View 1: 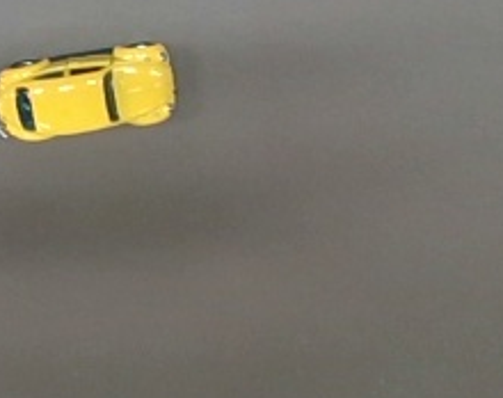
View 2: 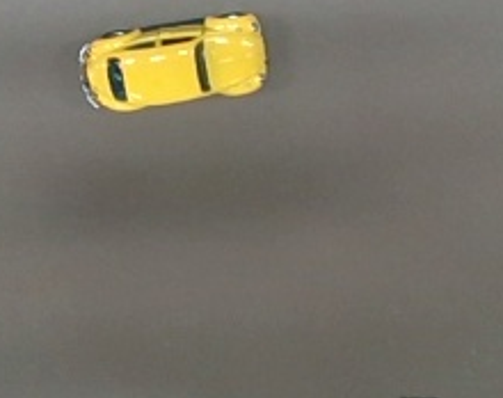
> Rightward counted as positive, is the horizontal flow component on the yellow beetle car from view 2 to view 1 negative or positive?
negative
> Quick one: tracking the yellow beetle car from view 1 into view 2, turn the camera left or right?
right
